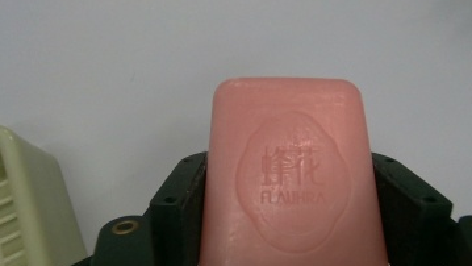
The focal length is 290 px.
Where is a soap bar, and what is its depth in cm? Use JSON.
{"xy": [292, 260], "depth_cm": 7.3}
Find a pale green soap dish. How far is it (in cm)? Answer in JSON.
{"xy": [29, 241], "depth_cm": 11.2}
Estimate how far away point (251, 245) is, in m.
0.07
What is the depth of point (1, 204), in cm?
13.5
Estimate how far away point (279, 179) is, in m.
0.08
